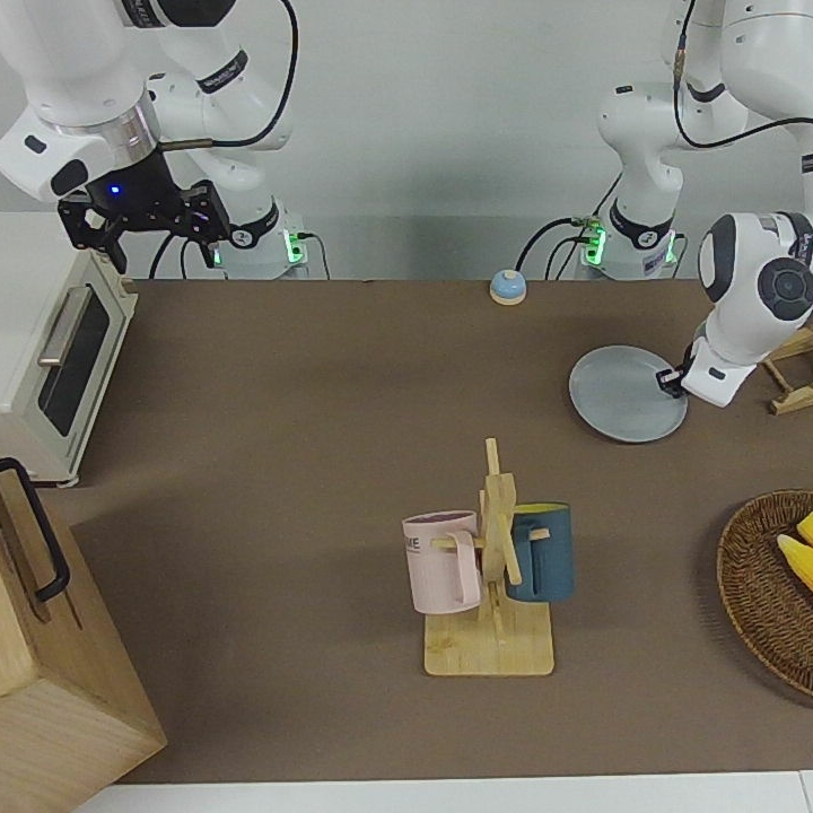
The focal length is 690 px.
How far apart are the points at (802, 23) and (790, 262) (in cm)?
26.7
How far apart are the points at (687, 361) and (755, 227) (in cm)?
21.7
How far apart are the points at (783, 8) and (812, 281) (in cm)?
30.6
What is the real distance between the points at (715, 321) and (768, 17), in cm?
34.5
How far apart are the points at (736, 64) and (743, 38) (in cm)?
2.7
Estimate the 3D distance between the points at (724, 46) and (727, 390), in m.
0.416
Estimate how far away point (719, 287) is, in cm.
84.3
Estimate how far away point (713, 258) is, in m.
0.847
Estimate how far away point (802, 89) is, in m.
0.798
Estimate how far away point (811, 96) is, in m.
0.802
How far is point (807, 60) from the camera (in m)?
0.787
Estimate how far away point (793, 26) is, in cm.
77.3
